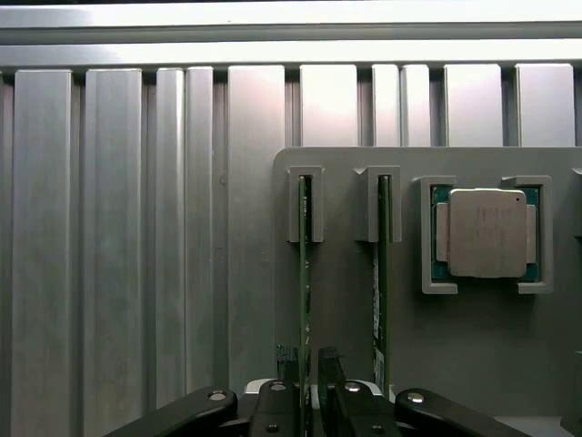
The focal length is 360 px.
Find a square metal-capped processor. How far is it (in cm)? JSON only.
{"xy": [487, 218], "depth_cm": 17.2}
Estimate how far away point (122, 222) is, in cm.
19.4
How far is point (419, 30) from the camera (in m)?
0.198
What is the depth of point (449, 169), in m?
0.187
